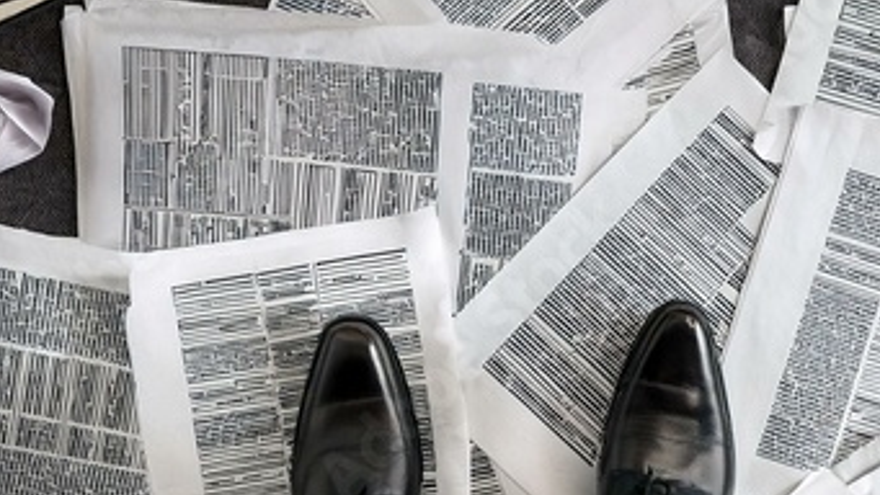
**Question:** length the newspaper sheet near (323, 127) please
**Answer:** Measured end to end, the newspaper sheet near (323, 127) is approximately 0.43 m.

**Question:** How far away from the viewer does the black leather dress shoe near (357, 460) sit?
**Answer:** In camera coordinates, the black leather dress shoe near (357, 460) has a depth of 1.26 m.

